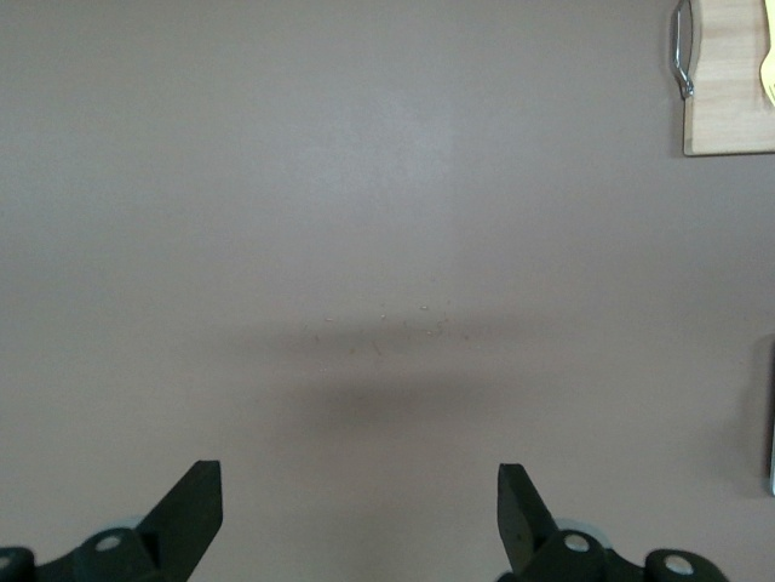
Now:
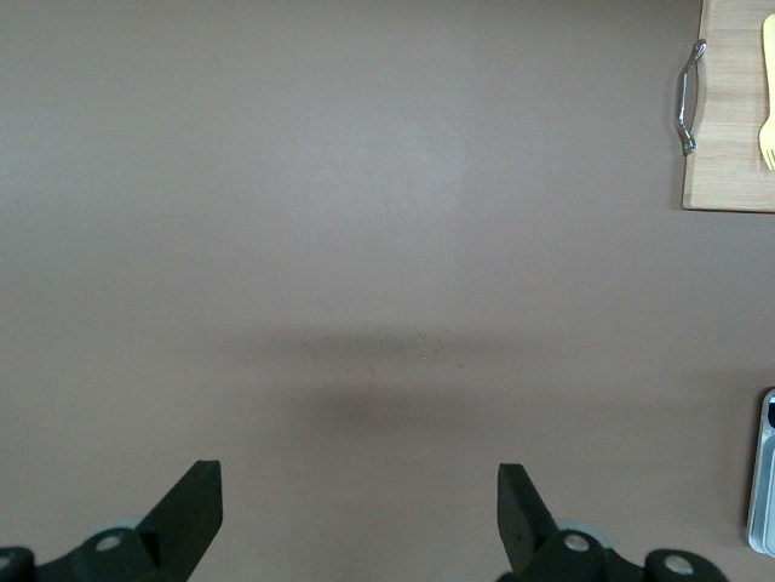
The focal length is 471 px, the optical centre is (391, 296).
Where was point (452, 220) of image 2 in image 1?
[446, 187]
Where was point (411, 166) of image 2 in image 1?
[399, 135]
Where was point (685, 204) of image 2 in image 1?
[687, 151]
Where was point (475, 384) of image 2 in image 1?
[482, 355]
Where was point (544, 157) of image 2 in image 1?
[536, 113]
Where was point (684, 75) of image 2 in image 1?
[678, 14]
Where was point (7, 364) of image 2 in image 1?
[7, 373]
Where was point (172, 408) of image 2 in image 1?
[177, 403]
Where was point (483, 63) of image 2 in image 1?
[465, 20]
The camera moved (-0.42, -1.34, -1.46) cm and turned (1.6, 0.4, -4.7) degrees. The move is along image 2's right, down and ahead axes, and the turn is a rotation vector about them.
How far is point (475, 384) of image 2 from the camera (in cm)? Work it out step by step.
In image 1: (482, 355)
Lens distortion: small
Corrected for the turn = (482, 355) rotated by (-1.6, -0.4, 4.7) degrees = (473, 375)
Parallax in y = 375 − 384 = -9 px, too small to triangulate
Estimated depth ≈ 55.4 cm
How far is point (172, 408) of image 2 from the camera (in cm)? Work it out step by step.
In image 1: (177, 403)
Lens distortion: small
Corrected for the turn = (177, 403) rotated by (-1.6, -0.4, 4.7) degrees = (163, 399)
Parallax in x = 163 − 172 = -9 px, too small to triangulate
Estimated depth ≈ 56.1 cm
